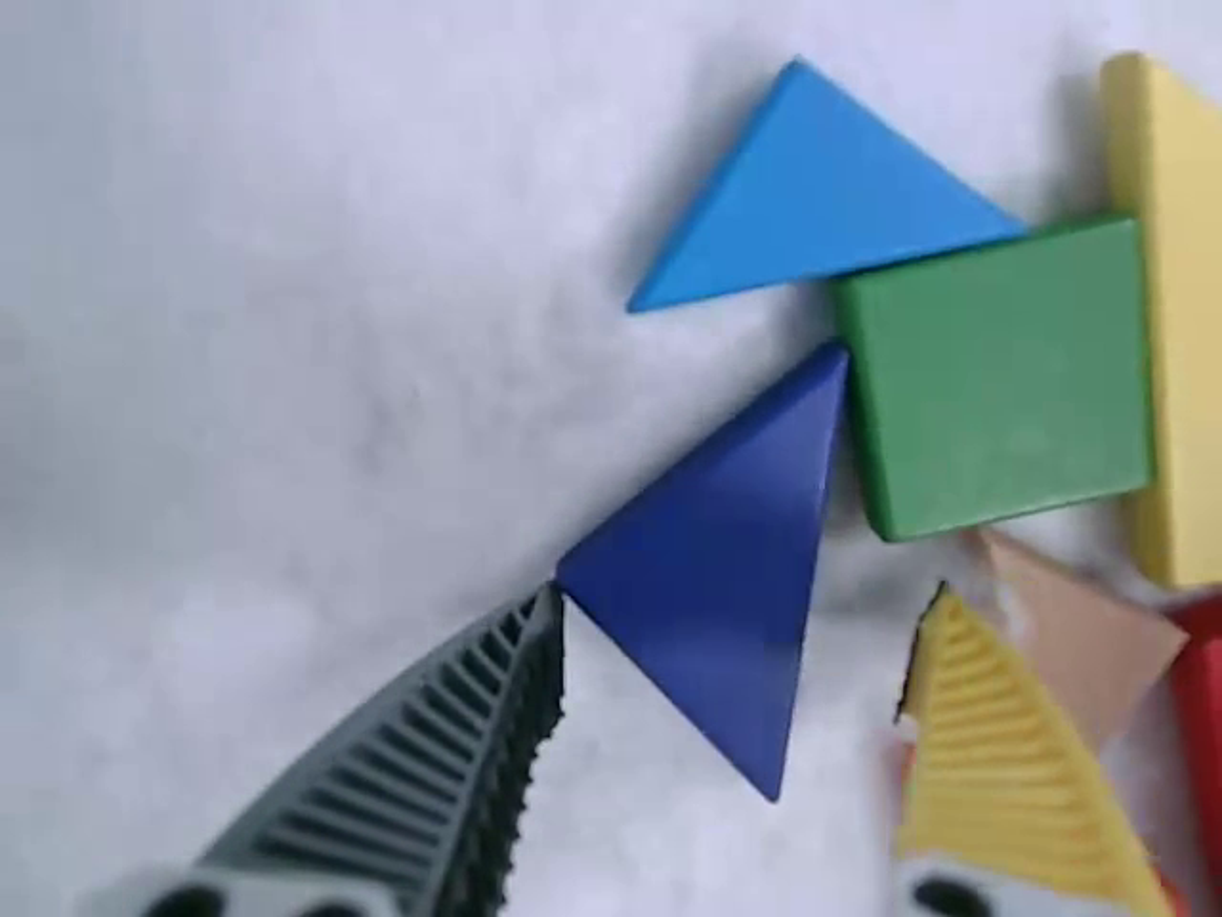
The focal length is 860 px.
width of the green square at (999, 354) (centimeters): 4
